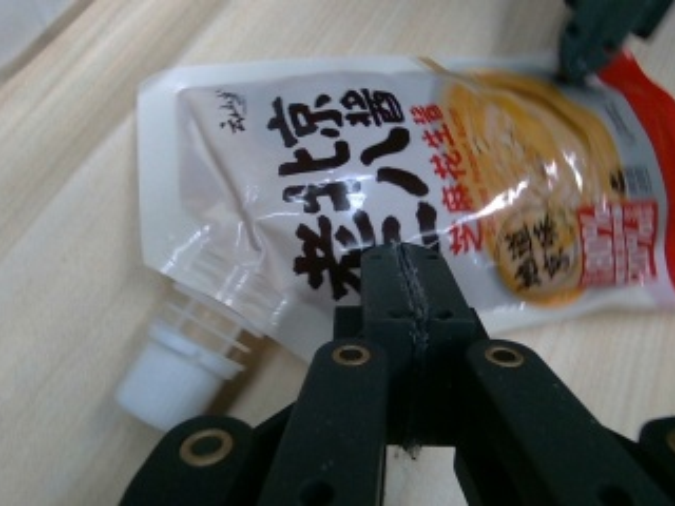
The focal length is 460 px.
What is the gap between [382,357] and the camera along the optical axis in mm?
69

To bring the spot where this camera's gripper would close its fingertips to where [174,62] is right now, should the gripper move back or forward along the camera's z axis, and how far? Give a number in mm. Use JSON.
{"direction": "forward", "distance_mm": 20}

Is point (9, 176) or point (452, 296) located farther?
point (9, 176)

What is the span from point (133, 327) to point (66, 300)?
0.017 m

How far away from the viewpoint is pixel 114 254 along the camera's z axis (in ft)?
0.378

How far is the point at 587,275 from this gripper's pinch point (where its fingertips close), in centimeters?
5.3

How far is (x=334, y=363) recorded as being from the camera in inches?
2.68

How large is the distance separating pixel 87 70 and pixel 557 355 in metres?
0.153

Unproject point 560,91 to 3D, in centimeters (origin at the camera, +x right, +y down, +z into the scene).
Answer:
(6.5, -4.7, 13.0)

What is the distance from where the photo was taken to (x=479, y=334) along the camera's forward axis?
76 millimetres

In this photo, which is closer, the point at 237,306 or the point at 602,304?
the point at 237,306

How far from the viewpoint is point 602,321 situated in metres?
0.132

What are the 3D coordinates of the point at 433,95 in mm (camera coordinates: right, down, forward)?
(27, -45, 129)

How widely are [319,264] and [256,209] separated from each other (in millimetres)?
22

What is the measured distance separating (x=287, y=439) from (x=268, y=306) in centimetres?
5.1

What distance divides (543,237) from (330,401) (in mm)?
80

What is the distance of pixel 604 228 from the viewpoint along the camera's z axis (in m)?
0.121

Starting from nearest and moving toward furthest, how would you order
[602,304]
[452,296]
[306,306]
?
1. [452,296]
2. [306,306]
3. [602,304]

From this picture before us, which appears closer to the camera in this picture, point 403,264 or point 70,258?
point 403,264

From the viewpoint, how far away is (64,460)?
0.101 metres

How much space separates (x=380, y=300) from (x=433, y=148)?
0.057 metres

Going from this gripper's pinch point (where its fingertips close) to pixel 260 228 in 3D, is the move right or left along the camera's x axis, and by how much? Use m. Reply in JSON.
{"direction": "left", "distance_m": 0.033}

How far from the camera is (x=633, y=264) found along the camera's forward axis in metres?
0.127

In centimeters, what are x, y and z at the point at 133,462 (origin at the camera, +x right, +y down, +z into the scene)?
(-4.5, 4.7, 10.3)

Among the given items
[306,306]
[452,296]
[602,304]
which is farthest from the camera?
[602,304]

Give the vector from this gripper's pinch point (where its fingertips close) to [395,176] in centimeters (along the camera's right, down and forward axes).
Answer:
(0.0, -2.7, 0.1)

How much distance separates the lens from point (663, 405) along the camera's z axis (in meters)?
0.127
